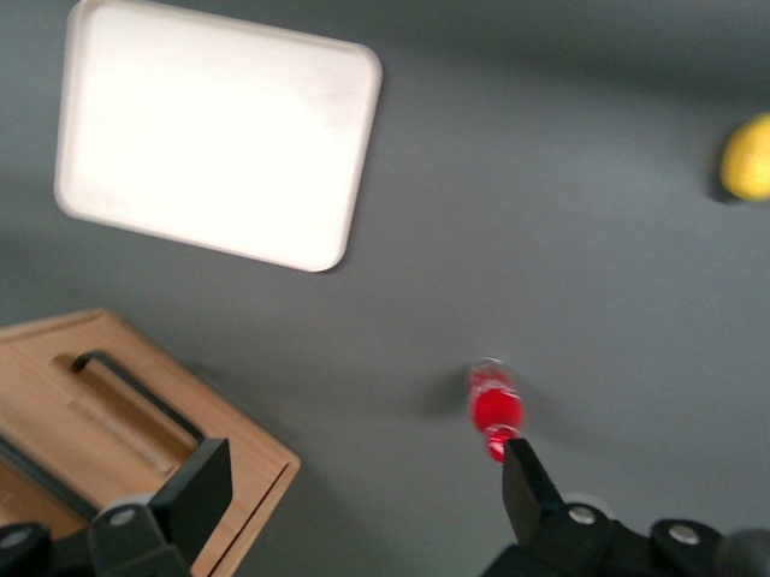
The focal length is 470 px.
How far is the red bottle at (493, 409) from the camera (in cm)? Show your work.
Actual size: about 5.2 cm
Opposite edges: (472, 418), (519, 400)
Size in the image = sqrt((519 - 472)^2 + (418 - 400)^2) = 50 px
Distance = focal length * actual size / size in the image = 470 * 5.2 / 50 = 48.9 cm
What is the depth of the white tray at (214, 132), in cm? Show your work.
Actual size: about 39.0 cm
Opposite edges: (63, 102), (361, 163)
Size in the image = sqrt((361 - 63)^2 + (163 - 102)^2) = 304 px
Distance = focal length * actual size / size in the image = 470 * 39.0 / 304 = 60.3 cm
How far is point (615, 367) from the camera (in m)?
0.558
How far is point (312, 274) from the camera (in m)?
0.583
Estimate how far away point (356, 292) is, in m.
0.581
